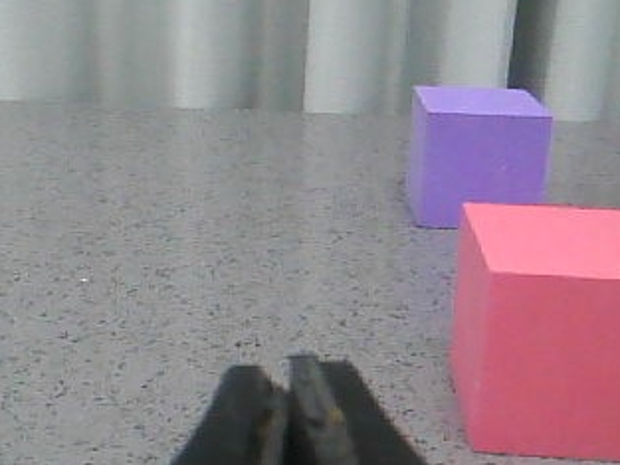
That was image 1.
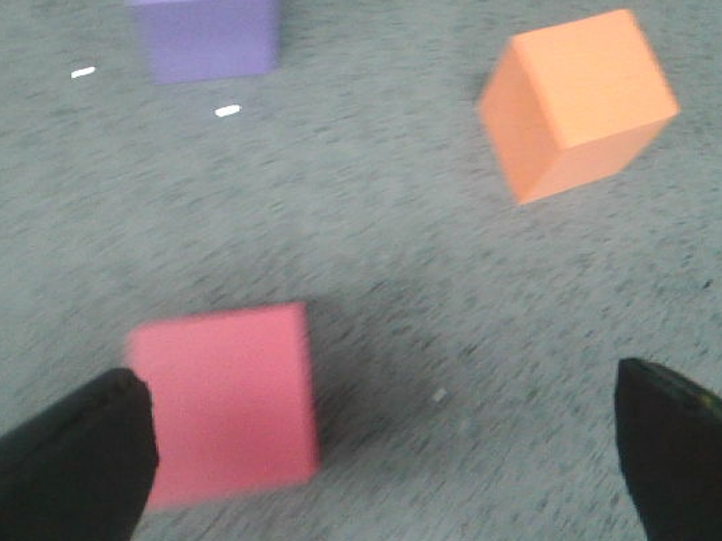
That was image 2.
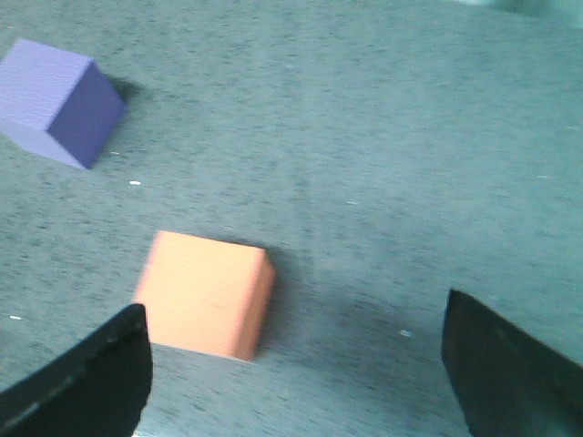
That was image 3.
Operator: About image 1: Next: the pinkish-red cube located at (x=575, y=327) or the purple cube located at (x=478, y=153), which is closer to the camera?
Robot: pinkish-red cube
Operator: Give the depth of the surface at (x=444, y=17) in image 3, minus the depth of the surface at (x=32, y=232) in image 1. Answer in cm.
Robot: -8.7
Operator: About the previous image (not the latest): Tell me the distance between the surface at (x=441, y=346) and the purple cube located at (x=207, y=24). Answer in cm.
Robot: 18.4
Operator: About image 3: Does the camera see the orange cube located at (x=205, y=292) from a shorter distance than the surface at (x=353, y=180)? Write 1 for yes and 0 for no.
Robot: 1
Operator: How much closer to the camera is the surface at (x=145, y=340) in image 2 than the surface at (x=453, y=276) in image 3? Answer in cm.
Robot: 5.4
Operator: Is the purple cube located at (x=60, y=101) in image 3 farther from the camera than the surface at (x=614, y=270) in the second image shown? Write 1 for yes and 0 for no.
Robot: 0
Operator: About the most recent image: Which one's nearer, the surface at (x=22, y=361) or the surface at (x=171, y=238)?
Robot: surface at (x=171, y=238)
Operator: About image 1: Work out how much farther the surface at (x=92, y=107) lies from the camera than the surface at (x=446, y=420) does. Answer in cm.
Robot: 37.9
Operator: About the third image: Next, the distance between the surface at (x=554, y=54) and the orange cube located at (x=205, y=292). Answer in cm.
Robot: 32.1
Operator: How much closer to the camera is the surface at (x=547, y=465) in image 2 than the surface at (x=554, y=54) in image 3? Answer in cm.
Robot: 5.4
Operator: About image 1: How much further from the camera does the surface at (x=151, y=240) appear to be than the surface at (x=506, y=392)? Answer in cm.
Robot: 16.1
